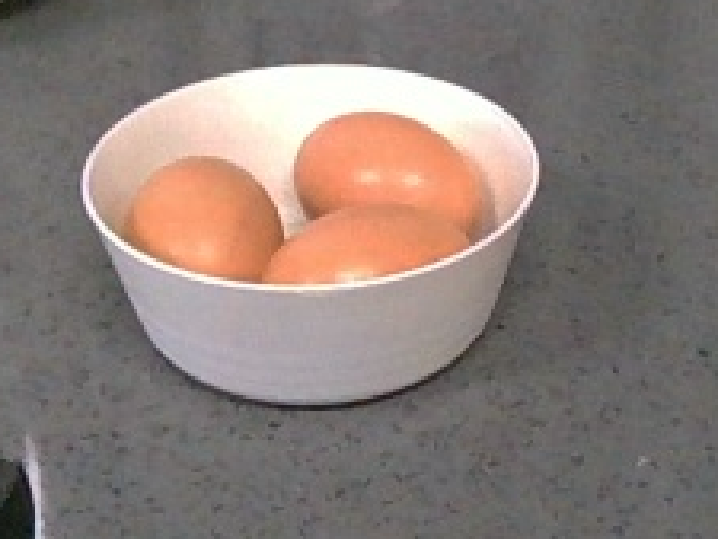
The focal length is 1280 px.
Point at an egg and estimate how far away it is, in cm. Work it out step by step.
Position in the image: (371, 154)
Edge pixels: (295, 156), (478, 181)
Apparent size = √((478 − 295)² + (181 − 156)²) = 185 px
Actual size ≈ 5.3 cm
Depth = focal length × actual size / apparent size = 1280 × 5.3 / 185 = 36.7 cm
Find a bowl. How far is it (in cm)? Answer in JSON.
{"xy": [295, 346], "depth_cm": 29.7}
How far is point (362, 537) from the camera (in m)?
0.283
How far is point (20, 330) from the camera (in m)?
0.348
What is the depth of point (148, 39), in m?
0.519
